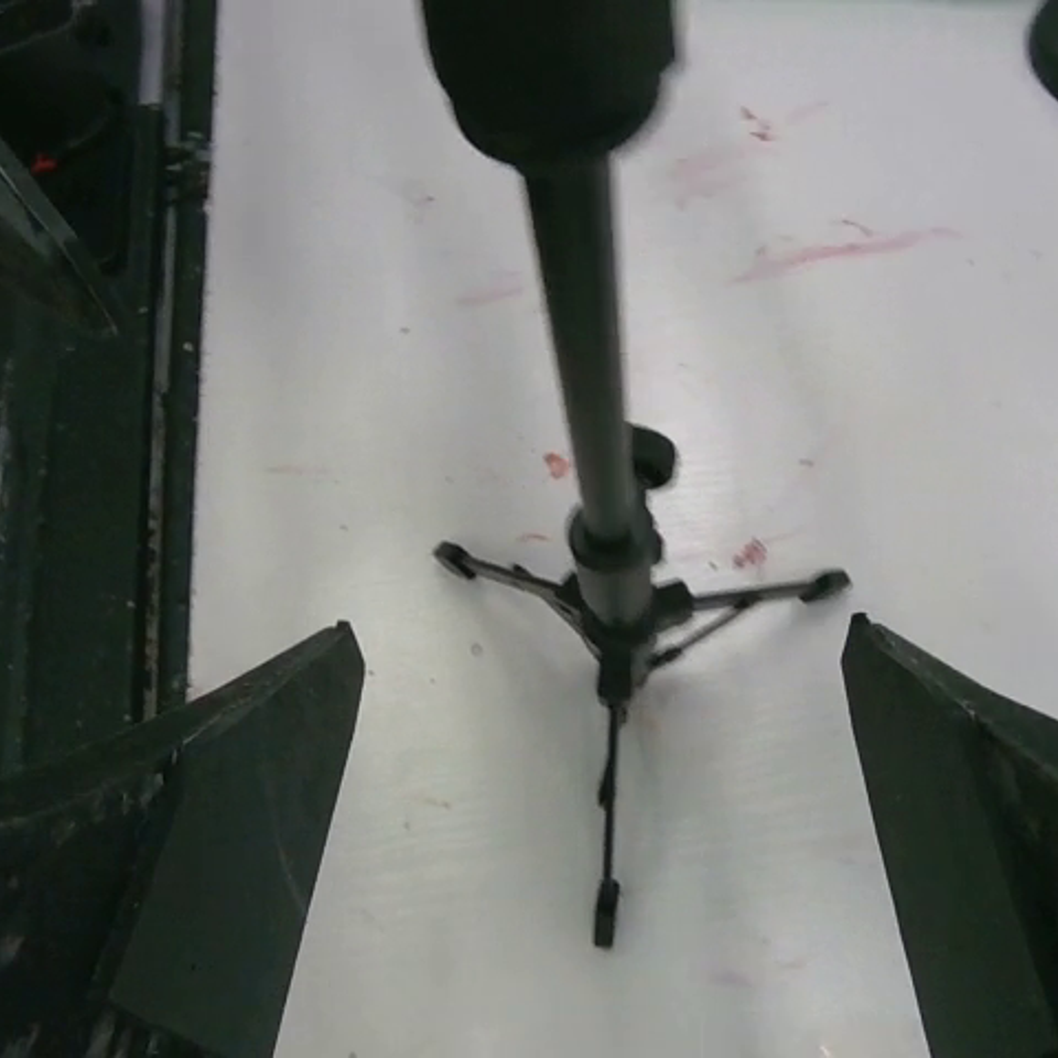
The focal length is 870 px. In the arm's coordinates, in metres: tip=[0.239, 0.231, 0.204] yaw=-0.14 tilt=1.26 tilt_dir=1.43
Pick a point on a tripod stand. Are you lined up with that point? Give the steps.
Tripod stand: at (613, 605)
Where the gripper would land, going straight down: (627, 780)
Gap right in the image ~ 0.000 m
Gap up in the image ~ 0.026 m
Image right, in the arm's axes = (cos(yaw), sin(yaw)) = (cos(-0.14), sin(-0.14)) = (0.990, -0.140)
Image up, in the arm's axes = (-sin(yaw), cos(yaw)) = (0.140, 0.990)
Move = gap right * image right + gap up * image up = 0.000 * (0.990, -0.140) + 0.026 * (0.140, 0.990) = (0.004, 0.026) m
Goal = tip + move = (0.239, 0.231) + (0.004, 0.026) = (0.243, 0.257) m
Length of the move = sqrt(0.004**2 + 0.026**2) = 0.026 m
Lined up (within 0.02 m)? 0.026 >= 0.02, so no
